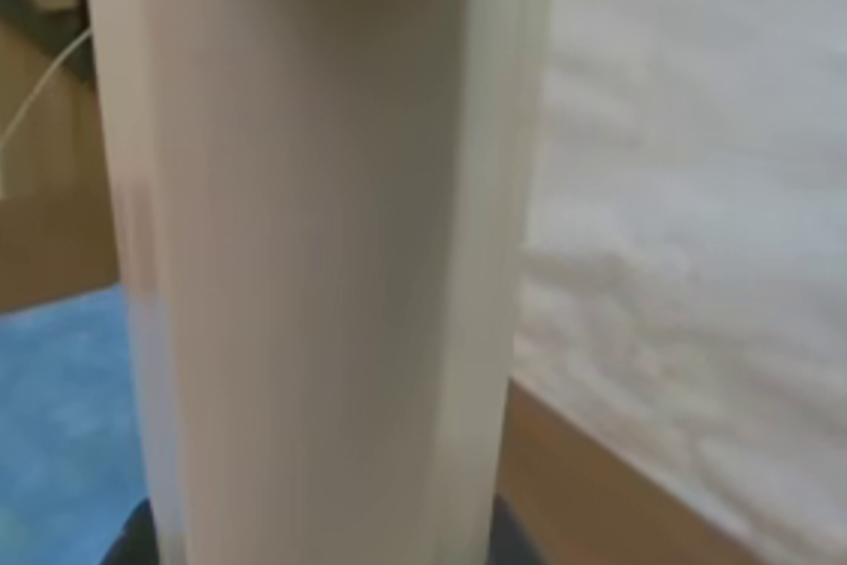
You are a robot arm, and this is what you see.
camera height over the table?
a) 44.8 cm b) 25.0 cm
a) 44.8 cm
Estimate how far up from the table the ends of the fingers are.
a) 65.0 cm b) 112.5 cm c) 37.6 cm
c) 37.6 cm
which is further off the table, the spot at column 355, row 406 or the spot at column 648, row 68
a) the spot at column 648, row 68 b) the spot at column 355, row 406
b) the spot at column 355, row 406
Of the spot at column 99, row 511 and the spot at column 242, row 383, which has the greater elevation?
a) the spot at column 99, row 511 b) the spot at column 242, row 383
b) the spot at column 242, row 383
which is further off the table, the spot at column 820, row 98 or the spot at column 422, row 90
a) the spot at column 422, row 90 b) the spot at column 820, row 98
a) the spot at column 422, row 90
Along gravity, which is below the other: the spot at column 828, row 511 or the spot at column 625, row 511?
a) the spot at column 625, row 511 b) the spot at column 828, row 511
a) the spot at column 625, row 511
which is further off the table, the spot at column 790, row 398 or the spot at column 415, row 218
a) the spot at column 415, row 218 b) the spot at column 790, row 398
a) the spot at column 415, row 218
